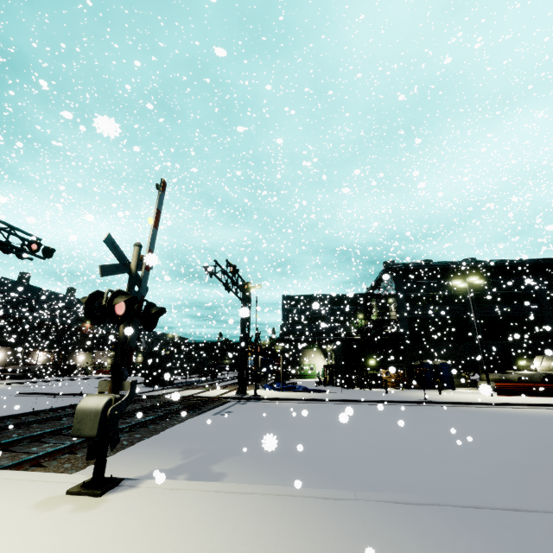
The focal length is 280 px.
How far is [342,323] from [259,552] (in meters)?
48.4

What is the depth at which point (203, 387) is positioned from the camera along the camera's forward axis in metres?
28.5

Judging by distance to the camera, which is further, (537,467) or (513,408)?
(513,408)

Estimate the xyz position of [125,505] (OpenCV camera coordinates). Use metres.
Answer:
(-2.57, 3.91, 4.71)

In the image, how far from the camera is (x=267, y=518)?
14.3ft

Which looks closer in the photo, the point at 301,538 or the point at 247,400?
the point at 301,538

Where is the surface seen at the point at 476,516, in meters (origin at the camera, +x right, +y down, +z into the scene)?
(3.24, 3.89, 4.48)

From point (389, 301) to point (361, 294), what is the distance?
42.6 feet

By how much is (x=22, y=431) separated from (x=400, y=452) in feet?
44.9

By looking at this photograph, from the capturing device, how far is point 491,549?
3.67 m

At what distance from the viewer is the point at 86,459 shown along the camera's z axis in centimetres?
542

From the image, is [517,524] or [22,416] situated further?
[22,416]

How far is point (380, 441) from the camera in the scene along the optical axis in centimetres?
992

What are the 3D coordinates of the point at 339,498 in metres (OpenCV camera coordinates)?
(1.13, 4.03, 5.01)

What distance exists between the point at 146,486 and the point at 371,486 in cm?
479

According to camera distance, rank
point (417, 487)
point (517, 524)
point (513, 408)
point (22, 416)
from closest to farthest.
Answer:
point (517, 524) → point (417, 487) → point (22, 416) → point (513, 408)

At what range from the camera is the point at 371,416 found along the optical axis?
14539 mm

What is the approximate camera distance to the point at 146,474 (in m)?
6.74

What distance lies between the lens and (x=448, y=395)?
22875 millimetres

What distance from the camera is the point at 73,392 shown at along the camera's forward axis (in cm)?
2223

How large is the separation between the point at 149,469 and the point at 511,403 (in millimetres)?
22231

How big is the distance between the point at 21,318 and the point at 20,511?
56.1 metres

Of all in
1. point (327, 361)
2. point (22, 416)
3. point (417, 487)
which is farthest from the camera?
point (327, 361)
